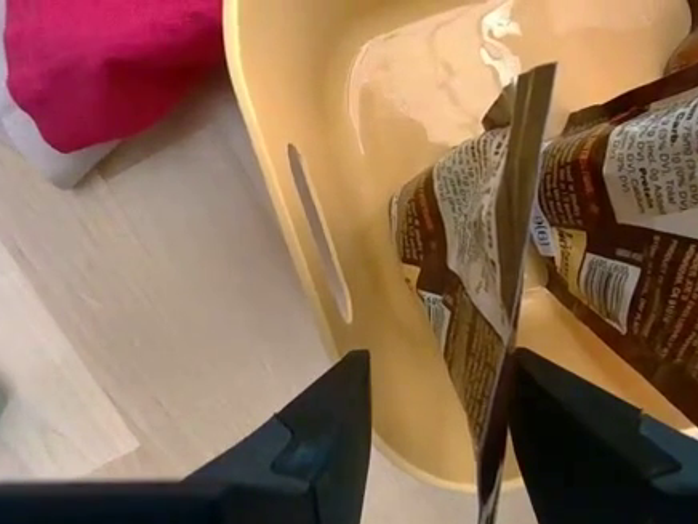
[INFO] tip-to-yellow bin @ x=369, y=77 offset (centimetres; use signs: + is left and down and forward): (1.6, -6.1, 9.9)
